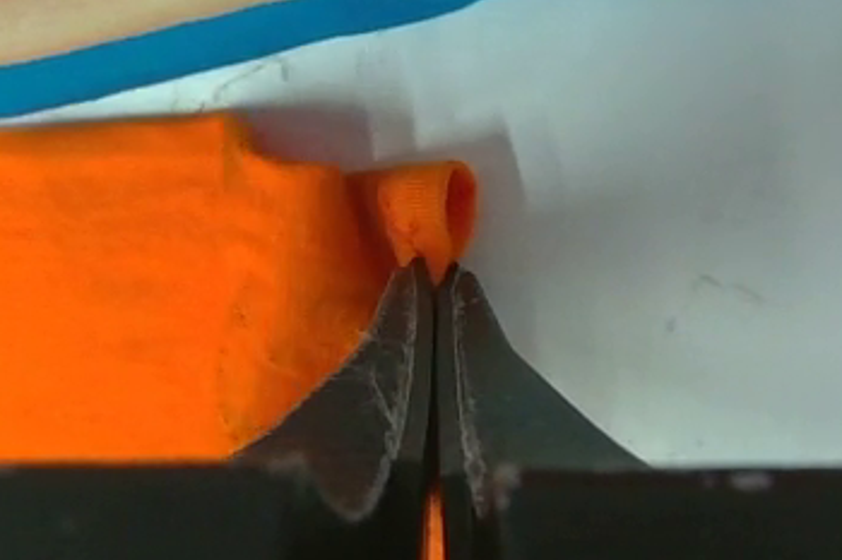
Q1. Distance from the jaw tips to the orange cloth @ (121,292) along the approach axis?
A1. Estimated 15 mm.

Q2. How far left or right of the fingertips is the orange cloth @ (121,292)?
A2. Best guess: 59 mm left.

